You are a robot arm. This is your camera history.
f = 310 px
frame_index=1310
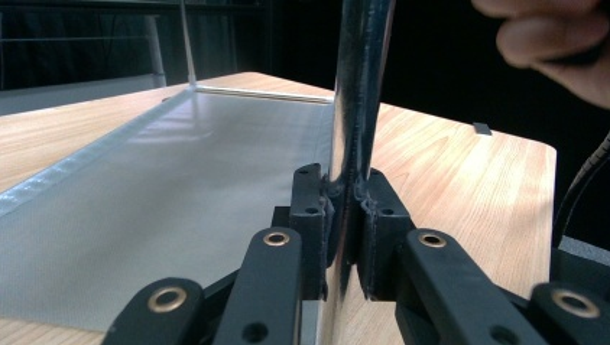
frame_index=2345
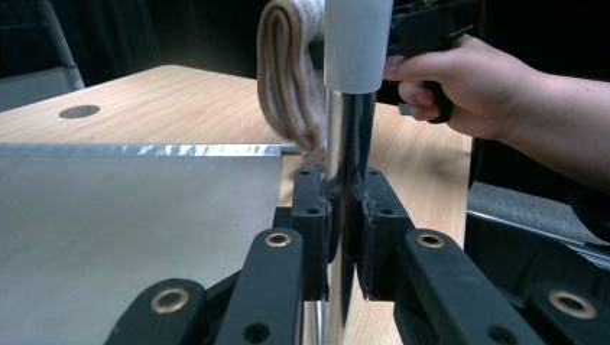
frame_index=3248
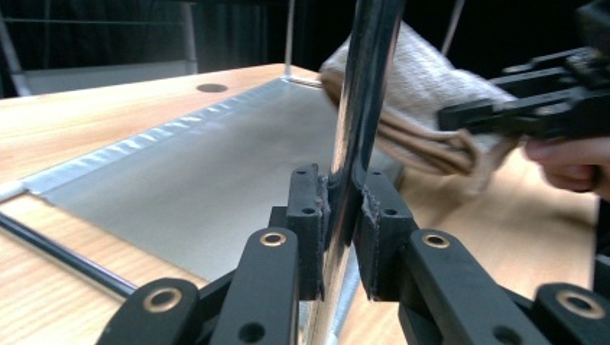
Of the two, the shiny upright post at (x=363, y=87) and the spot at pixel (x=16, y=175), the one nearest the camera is the shiny upright post at (x=363, y=87).
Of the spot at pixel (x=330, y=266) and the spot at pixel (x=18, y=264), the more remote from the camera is the spot at pixel (x=18, y=264).
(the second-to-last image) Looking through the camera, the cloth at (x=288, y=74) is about 268 mm away.
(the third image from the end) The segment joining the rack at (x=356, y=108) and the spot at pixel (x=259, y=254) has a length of 41 mm.
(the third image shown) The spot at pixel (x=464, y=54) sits 984 mm from the camera.
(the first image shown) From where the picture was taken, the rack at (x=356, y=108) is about 76 mm away.
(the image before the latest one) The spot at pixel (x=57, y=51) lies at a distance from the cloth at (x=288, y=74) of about 1689 mm.
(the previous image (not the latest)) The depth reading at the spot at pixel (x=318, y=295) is 84 mm.
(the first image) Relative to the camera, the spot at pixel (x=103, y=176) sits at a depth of 292 mm.
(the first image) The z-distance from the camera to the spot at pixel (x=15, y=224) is 229 mm.
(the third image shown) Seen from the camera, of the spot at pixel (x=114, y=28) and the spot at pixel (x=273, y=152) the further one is the spot at pixel (x=114, y=28).
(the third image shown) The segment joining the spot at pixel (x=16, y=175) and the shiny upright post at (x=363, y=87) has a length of 316 mm.
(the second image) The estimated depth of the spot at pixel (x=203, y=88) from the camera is 537 mm.
